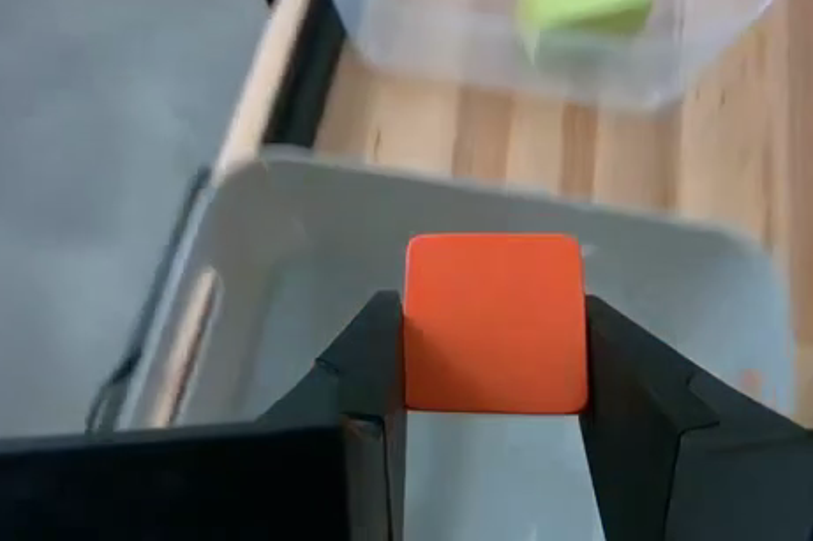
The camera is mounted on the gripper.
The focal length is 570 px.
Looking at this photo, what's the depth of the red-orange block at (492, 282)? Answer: About 9.6 cm.
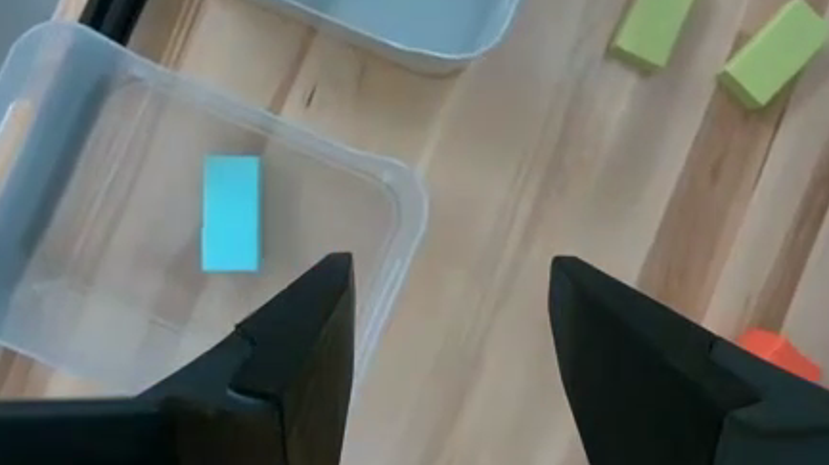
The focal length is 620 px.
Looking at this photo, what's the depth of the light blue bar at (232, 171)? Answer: About 32.2 cm.
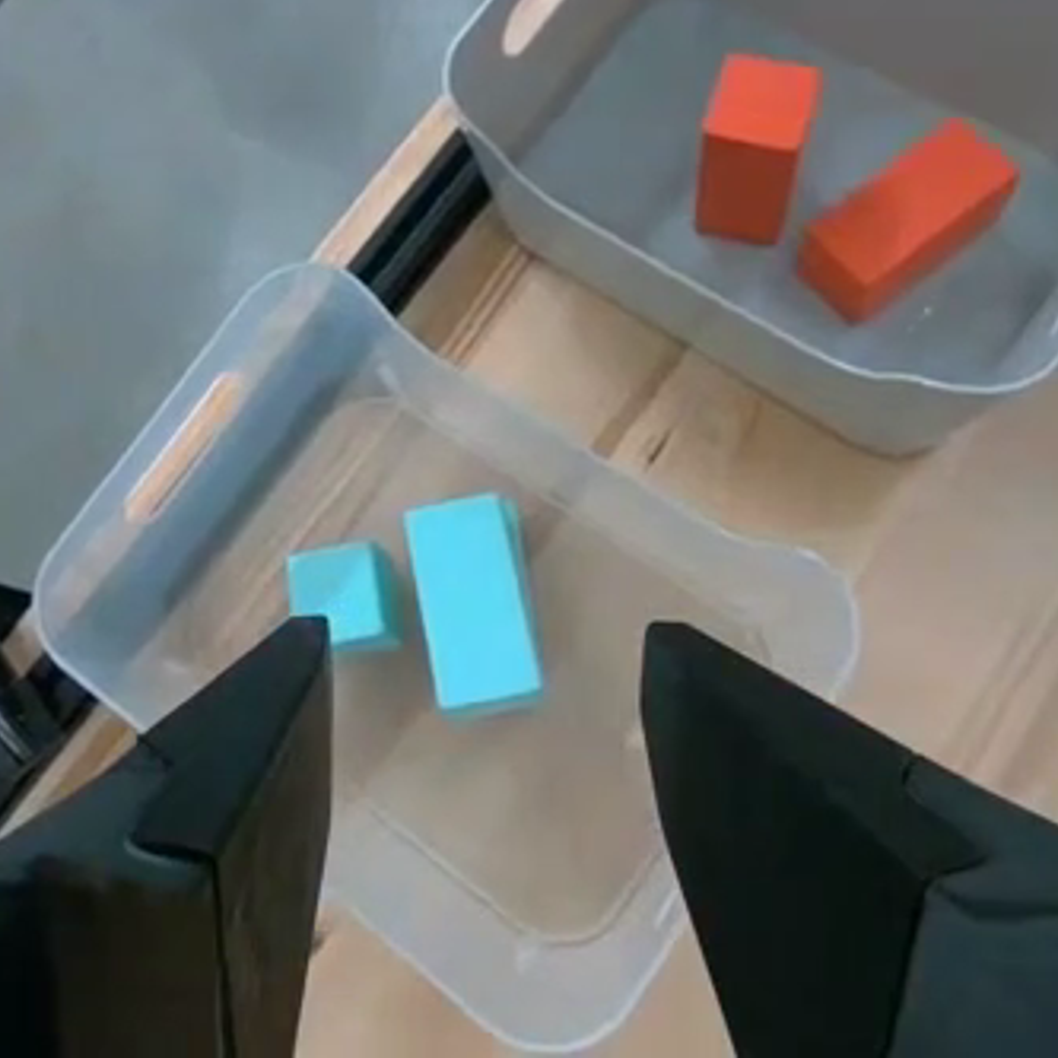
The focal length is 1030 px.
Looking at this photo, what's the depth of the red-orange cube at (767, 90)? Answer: About 30.7 cm.
